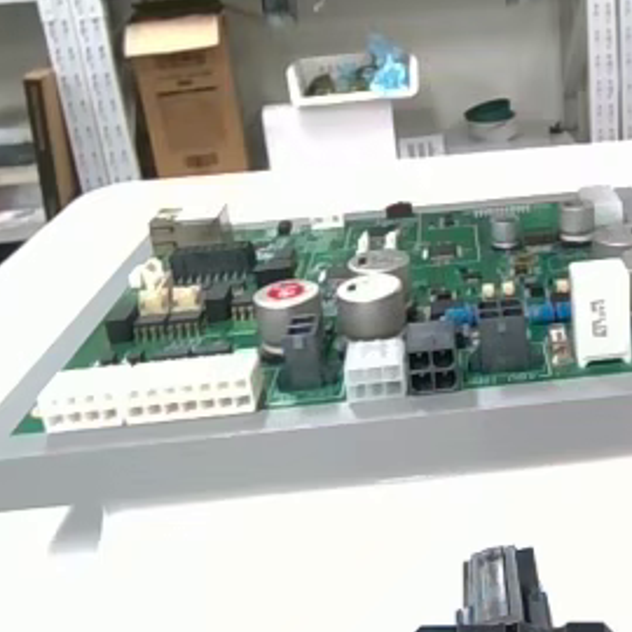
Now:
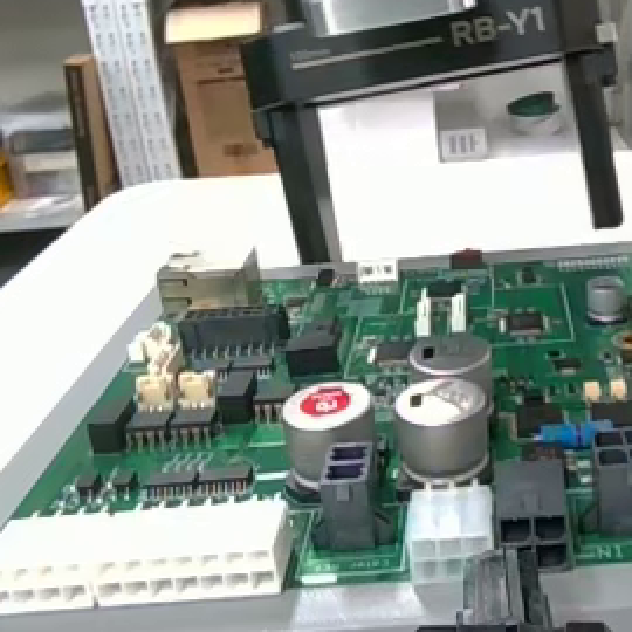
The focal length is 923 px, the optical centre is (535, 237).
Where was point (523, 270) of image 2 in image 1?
[444, 217]
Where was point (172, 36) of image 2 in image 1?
[131, 49]
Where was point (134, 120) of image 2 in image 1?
[95, 133]
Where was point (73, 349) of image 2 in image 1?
[58, 326]
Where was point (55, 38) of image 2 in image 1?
[13, 55]
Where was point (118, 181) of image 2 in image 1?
[80, 192]
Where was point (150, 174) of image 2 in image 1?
[113, 185]
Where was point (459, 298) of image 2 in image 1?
[392, 235]
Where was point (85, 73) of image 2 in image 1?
[45, 88]
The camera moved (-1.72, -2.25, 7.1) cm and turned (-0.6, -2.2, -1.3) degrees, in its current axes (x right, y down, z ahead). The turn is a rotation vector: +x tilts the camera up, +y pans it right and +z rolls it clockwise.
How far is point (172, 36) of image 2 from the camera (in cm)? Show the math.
Match in image 1: (131, 49)
Lens distortion: small
Corrected for the turn = (131, 49) rotated by (0.6, 2.2, 1.3) degrees = (176, 33)
Parallax in x = 176 - 172 = 4 px, too small to triangulate
Depth ~ 219.0 cm
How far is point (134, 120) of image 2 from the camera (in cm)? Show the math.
Match in image 1: (95, 133)
Lens distortion: small
Corrected for the turn = (95, 133) rotated by (0.6, 2.2, 1.3) degrees = (140, 116)
Parallax in x = 140 - 134 = 6 px, too small to triangulate
Depth ~ 228.5 cm
